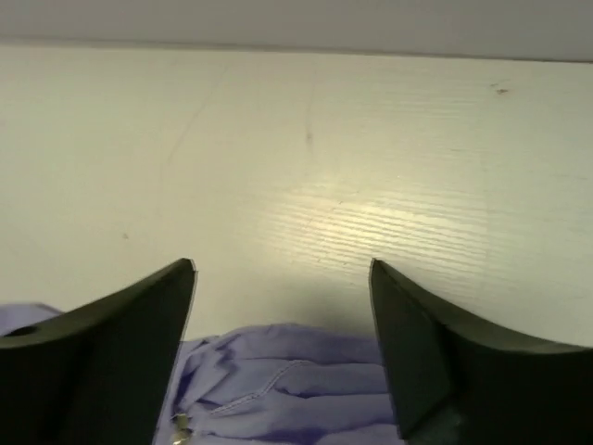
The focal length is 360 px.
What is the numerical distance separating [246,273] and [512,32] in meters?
0.24

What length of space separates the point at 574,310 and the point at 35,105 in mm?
473

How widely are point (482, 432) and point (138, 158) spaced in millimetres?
314

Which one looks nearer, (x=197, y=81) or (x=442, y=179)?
(x=442, y=179)

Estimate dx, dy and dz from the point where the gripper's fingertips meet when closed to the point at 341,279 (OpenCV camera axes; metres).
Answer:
(0.038, 0.019, 0.105)

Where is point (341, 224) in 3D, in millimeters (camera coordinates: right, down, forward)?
(32, -2, 259)

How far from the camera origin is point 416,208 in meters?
0.25

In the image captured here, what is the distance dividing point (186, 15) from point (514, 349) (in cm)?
30.1

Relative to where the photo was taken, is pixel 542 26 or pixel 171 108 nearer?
pixel 542 26

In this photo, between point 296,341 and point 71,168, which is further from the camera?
point 71,168

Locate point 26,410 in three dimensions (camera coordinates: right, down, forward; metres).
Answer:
(-0.045, 0.031, 0.060)

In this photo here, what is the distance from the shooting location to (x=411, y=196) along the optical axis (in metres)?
0.25

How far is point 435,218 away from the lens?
243 mm

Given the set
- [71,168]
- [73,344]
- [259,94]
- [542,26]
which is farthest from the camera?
[71,168]

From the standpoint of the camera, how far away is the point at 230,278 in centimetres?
27.7

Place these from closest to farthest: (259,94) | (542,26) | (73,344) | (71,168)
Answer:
(73,344) < (542,26) < (259,94) < (71,168)

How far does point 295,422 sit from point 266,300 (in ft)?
0.27

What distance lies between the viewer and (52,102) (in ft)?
1.12

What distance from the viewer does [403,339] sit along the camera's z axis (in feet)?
0.34

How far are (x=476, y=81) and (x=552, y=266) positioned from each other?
131 millimetres

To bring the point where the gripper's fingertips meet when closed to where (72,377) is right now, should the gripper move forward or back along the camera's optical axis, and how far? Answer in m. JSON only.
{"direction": "back", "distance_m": 0.080}

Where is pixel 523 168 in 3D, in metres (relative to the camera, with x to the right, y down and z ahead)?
(0.146, -0.039, 0.233)

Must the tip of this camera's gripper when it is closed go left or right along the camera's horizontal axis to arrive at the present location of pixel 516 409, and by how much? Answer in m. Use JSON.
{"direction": "right", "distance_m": 0.041}

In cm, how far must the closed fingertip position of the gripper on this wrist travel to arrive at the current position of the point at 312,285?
11.4

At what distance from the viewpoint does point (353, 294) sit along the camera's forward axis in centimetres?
25.1

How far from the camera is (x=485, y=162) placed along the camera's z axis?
0.24m

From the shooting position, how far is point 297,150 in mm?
274
